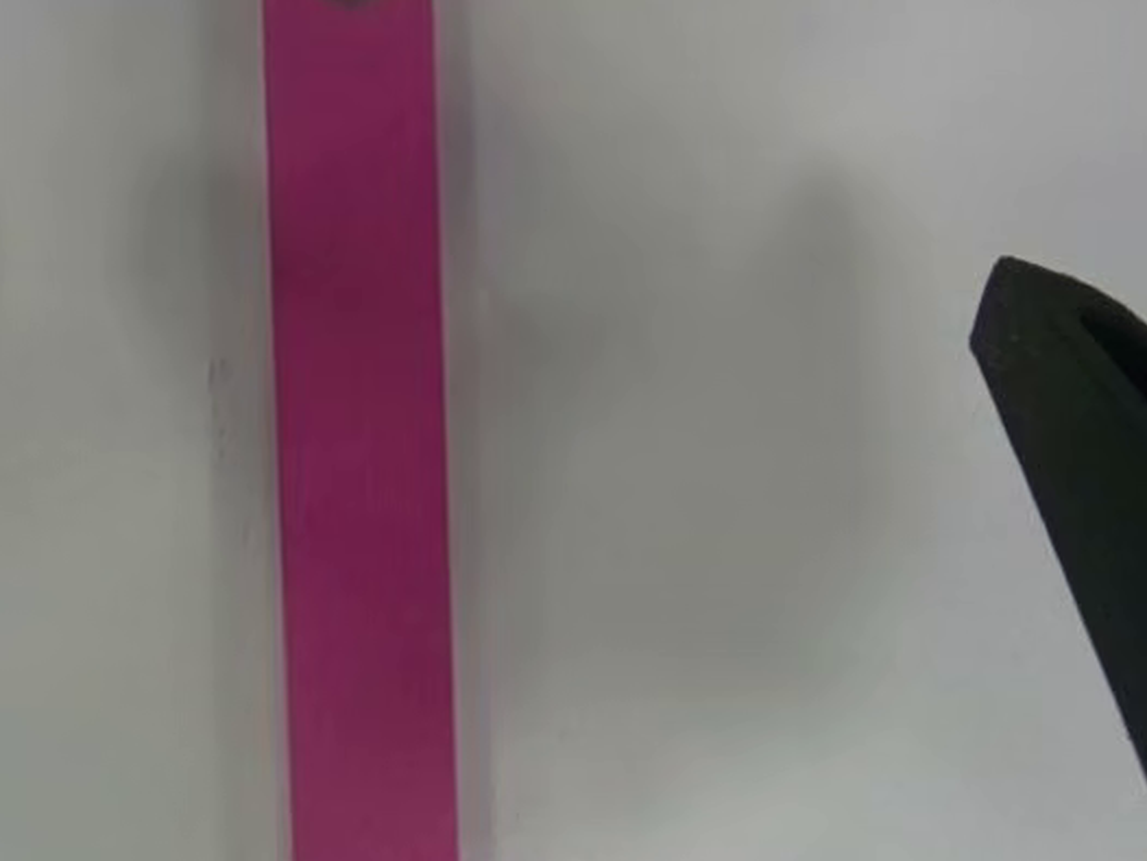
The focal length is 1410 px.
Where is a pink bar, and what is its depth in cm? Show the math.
Pixel: (356, 489)
Endpoints: (278, 495), (448, 490)
Size in the image = sqrt((448 - 278)^2 + (495 - 490)^2) = 170 px
True size: about 1.8 cm
Distance = focal length * true size / size in the image = 1410 * 1.8 / 170 = 14.9 cm
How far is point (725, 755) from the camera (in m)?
0.159
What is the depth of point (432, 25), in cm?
14.8
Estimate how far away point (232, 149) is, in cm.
15.3
